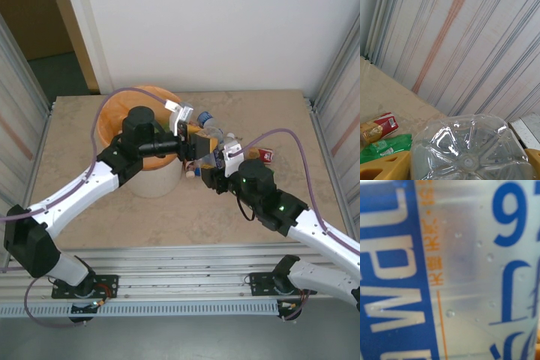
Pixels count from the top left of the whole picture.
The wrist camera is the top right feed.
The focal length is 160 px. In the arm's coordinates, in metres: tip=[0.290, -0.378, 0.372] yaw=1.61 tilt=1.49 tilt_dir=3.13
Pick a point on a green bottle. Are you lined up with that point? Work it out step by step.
Green bottle: pixel (382, 150)
Going straight down, the gripper lands at: (466, 156)
Error right in the image ≈ -0.061 m
Error up in the image ≈ 0.211 m
Image right, in the arm's axes = (cos(yaw), sin(yaw)) = (cos(1.61), sin(1.61)) = (-0.039, 0.999)
Image up, in the arm's axes = (-sin(yaw), cos(yaw)) = (-0.999, -0.039)
Move = error right × image right + error up × image up = -0.061 × (-0.039, 0.999) + 0.211 × (-0.999, -0.039) = (-0.208, -0.069) m
Target = tip + move = (0.290, -0.378) + (-0.208, -0.069) = (0.082, -0.447) m
Distance to move = √((-0.208)² + (-0.069)²) = 0.219 m
Lined up (within 0.02 m)? 0.219 ≥ 0.02, so no
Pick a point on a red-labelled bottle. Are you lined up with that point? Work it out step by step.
Red-labelled bottle: pixel (376, 127)
Going straight down, the gripper lands at: (466, 156)
Error right in the image ≈ -0.098 m
Error up in the image ≈ 0.245 m
Image right, in the arm's axes = (cos(yaw), sin(yaw)) = (cos(1.61), sin(1.61)) = (-0.039, 0.999)
Image up, in the arm's axes = (-sin(yaw), cos(yaw)) = (-0.999, -0.039)
Move = error right × image right + error up × image up = -0.098 × (-0.039, 0.999) + 0.245 × (-0.999, -0.039) = (-0.241, -0.107) m
Target = tip + move = (0.290, -0.378) + (-0.241, -0.107) = (0.049, -0.485) m
Distance to move = √((-0.241)² + (-0.107)²) = 0.264 m
Lined up (within 0.02 m)? 0.264 ≥ 0.02, so no
